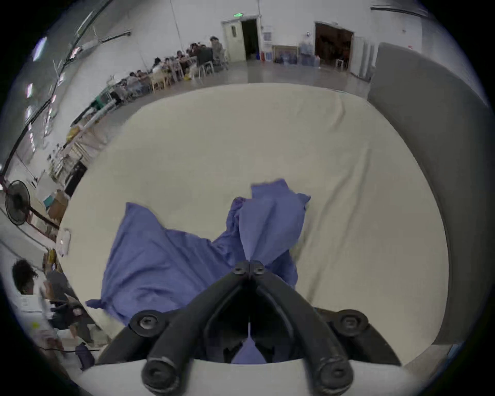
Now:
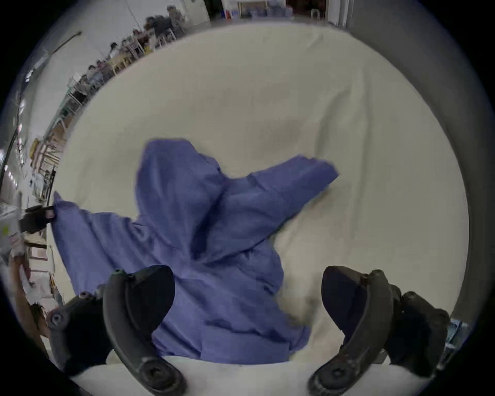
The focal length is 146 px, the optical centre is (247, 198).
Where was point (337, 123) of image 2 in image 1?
[330, 203]
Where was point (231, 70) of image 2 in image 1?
[276, 157]
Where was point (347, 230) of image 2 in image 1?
[327, 257]
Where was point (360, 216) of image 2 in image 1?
[334, 252]
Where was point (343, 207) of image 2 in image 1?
[325, 246]
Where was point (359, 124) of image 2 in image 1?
[343, 203]
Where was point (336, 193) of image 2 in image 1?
[323, 239]
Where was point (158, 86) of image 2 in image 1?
[223, 150]
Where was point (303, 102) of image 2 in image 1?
[314, 189]
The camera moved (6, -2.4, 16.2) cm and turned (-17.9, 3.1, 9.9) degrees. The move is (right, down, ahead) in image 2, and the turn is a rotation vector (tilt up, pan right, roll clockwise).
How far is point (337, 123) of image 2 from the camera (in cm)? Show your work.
Match in image 1: (330, 203)
Lens distortion: too large to triangulate
Depth by eye ≈ 14.6 cm
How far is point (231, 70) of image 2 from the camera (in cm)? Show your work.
Match in image 1: (276, 157)
Lens distortion: too large to triangulate
Depth by eye ≈ 19.5 cm
